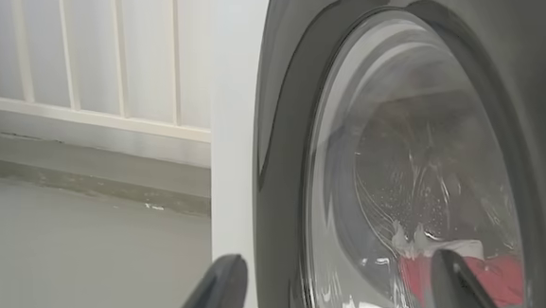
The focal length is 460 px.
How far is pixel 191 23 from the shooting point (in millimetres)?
1385

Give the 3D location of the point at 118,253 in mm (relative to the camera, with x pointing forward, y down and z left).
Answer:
(1128, 235, 353)

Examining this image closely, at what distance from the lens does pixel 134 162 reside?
155.2 cm

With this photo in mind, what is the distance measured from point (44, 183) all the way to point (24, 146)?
8.87 inches

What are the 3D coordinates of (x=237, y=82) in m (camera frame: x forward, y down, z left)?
(0.482, -0.068, 0.033)

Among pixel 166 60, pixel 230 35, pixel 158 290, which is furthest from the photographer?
pixel 166 60

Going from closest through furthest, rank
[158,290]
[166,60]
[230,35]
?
[230,35] < [158,290] < [166,60]

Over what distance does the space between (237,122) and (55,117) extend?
4.216ft

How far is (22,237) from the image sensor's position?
1.18m

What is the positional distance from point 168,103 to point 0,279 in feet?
2.19

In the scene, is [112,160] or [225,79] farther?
[112,160]

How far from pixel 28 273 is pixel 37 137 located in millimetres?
783

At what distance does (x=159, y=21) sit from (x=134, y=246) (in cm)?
64.1

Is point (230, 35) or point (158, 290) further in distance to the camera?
point (158, 290)

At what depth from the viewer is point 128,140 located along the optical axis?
159.0 cm

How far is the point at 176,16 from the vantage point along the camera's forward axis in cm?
139.2

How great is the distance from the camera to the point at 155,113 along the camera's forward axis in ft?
4.93

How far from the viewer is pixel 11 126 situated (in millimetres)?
1705

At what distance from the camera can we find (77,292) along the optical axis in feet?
3.18

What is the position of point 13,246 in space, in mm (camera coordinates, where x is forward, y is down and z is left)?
(1138, 216, 585)

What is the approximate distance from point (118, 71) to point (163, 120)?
18.6cm

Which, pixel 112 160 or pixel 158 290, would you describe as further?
pixel 112 160

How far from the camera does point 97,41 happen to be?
1.50 meters
